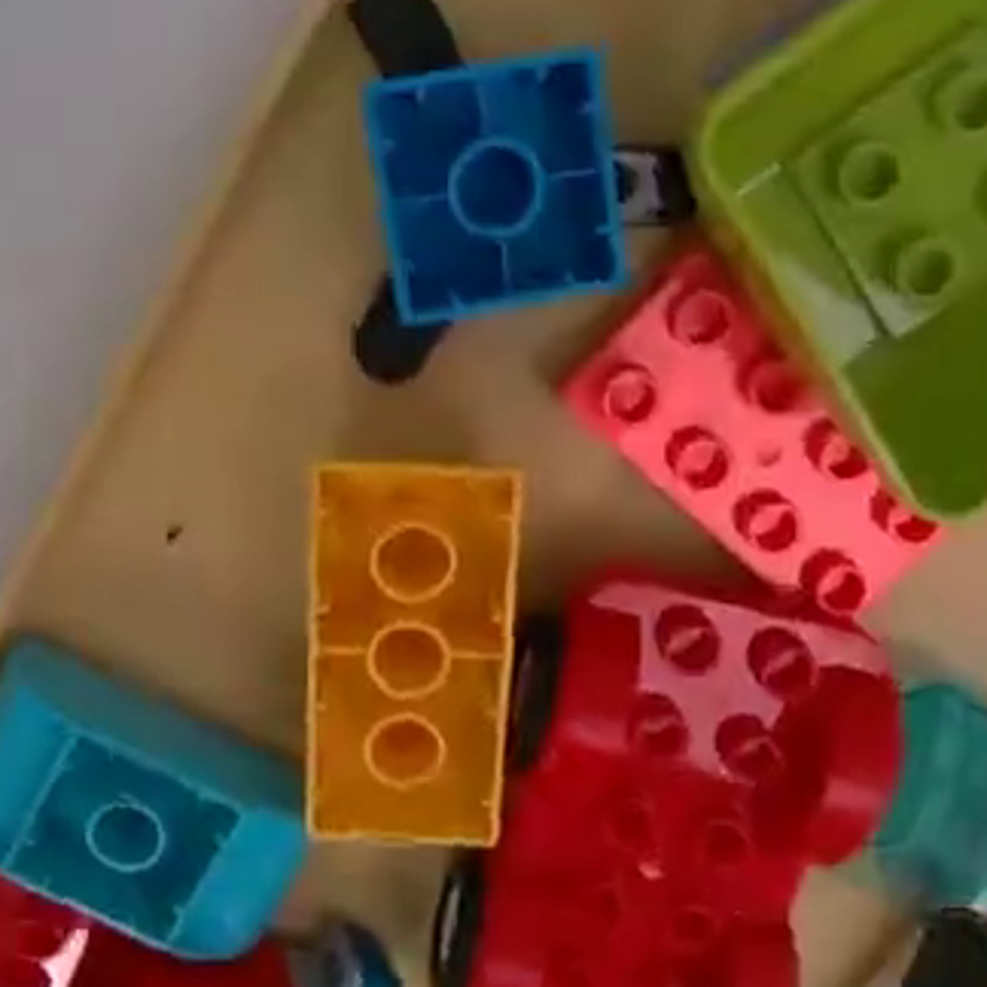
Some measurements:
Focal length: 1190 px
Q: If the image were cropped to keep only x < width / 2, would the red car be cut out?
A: Yes.
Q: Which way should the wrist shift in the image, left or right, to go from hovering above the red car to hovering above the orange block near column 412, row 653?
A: Left.
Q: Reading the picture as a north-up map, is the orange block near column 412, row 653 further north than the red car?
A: Yes.
